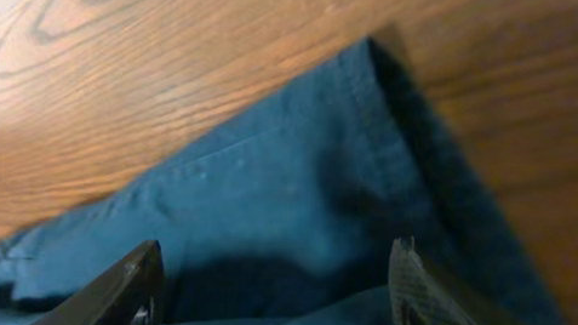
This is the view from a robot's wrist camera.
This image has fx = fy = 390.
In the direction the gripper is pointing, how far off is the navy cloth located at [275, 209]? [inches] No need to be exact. About 2 in along the axis.
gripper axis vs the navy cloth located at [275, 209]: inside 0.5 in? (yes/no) No
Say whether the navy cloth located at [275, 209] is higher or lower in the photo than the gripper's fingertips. In the photo, the navy cloth located at [275, 209] appears higher than the gripper's fingertips.
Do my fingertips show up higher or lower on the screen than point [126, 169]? In the picture, the fingertips appear lower than point [126, 169].
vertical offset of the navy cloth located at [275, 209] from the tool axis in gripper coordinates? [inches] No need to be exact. It's 1 in down.
